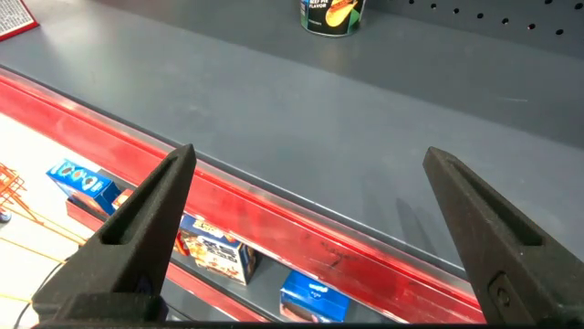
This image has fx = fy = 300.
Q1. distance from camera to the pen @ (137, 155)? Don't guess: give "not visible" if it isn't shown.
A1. not visible

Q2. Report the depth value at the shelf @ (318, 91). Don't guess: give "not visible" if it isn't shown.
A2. approximately 0.280 m

